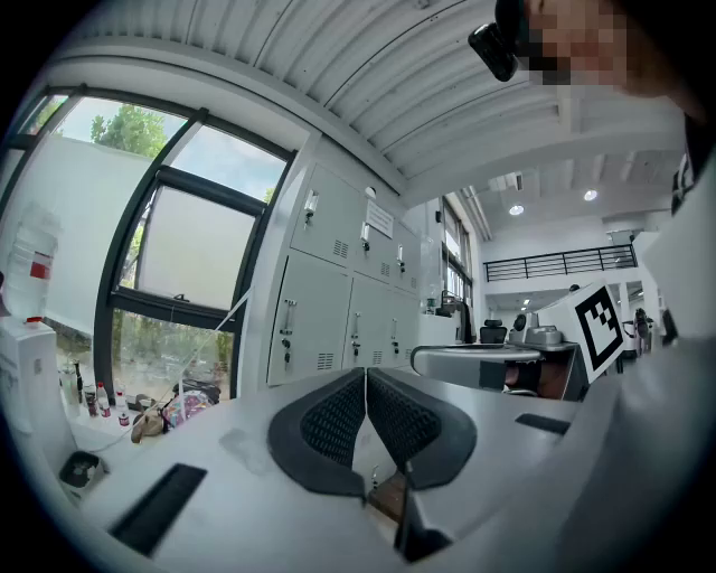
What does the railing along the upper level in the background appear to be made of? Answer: Black-painted metal.
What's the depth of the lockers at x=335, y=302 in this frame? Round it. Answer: 65 cm
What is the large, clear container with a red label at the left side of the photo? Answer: It is a large water bottle.
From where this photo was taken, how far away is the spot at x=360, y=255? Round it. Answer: 77 cm
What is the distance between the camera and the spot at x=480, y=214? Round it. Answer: 482 cm
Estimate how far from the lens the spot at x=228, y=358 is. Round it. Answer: 92 cm
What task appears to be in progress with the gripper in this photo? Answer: No particular task is evident, as the gripper does not appear to be holding or manipulating any object.
